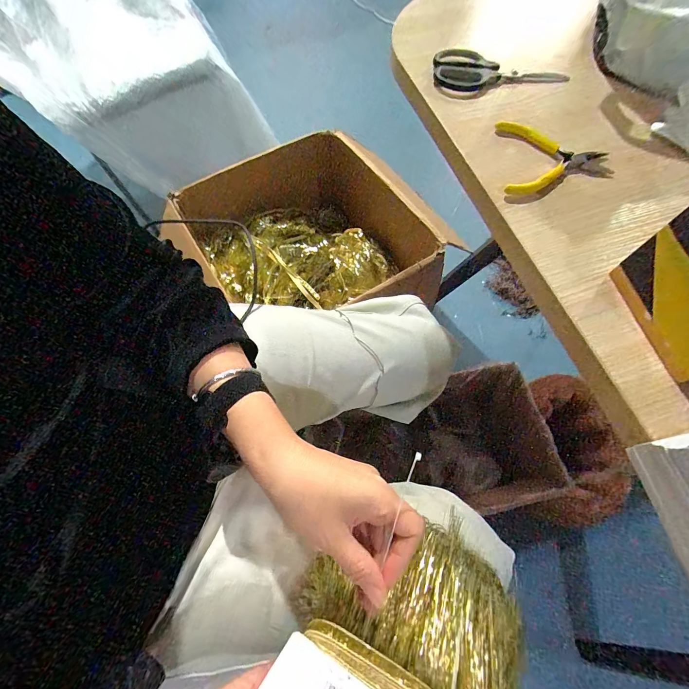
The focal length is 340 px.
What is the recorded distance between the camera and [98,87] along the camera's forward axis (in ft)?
2.80

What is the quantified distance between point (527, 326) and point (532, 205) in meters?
0.93

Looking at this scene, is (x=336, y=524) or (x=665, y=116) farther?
(x=665, y=116)

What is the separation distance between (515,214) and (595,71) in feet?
0.83

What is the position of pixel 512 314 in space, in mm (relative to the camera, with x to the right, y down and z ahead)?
(574, -104, 1152)

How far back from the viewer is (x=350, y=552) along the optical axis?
242mm

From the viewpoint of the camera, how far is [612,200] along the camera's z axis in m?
0.32

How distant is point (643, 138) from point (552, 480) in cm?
58.0

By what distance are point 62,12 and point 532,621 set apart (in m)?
1.87

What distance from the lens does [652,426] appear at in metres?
0.24

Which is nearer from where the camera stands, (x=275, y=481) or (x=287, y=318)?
(x=275, y=481)

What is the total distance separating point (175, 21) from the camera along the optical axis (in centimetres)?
93.2

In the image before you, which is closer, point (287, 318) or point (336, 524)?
point (336, 524)

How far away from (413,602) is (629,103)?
0.56 meters

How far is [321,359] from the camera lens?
459 millimetres

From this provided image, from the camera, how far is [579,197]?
0.32 meters

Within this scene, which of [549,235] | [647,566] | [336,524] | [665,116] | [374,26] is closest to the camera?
[336,524]

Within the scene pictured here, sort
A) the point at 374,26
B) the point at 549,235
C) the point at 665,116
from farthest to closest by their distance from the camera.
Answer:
the point at 374,26, the point at 665,116, the point at 549,235

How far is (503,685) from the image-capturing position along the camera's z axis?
24.6 centimetres

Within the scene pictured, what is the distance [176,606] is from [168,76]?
1.17 meters

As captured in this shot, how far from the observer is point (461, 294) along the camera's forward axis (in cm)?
125.8

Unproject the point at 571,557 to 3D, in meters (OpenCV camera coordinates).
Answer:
(0.536, 0.503, 0.796)

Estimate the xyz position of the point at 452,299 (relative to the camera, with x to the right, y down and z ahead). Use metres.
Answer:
(0.411, -0.173, 1.280)
